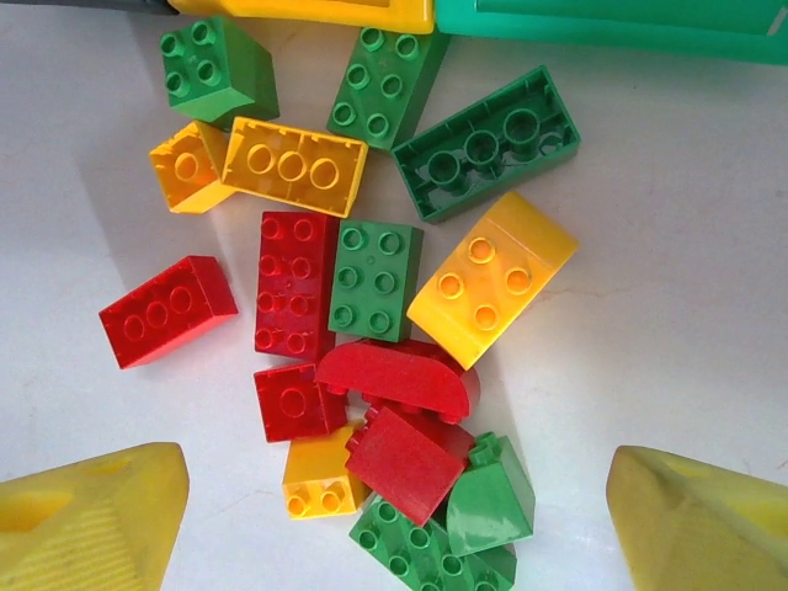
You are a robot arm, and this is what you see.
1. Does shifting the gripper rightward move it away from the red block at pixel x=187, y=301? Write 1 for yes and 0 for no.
1
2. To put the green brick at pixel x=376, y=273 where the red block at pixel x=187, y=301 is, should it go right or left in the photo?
left
